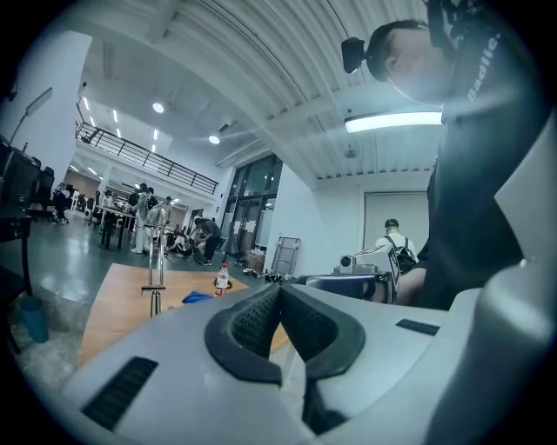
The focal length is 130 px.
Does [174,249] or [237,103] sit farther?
[174,249]

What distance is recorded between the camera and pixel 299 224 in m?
3.289

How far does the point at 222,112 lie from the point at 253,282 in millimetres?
5333

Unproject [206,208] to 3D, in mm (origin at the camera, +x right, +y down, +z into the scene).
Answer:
(-3839, -671, 6453)

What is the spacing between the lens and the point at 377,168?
2.189 metres

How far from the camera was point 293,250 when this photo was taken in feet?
10.272

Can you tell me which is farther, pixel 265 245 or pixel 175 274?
pixel 265 245

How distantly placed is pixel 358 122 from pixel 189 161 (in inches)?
261.23

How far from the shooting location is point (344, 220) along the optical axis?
106.43 inches

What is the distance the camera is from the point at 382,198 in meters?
2.375

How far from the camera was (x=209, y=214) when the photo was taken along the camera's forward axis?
242.82 inches

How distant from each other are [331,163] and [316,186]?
0.765 m

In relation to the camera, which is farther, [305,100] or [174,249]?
[174,249]

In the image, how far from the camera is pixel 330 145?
197.8 centimetres

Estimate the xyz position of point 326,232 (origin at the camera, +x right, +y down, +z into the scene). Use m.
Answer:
(1.081, 0.267, 2.865)

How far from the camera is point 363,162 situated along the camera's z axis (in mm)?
2175

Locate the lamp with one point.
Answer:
(155, 301)

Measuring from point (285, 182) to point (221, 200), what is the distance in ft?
11.643
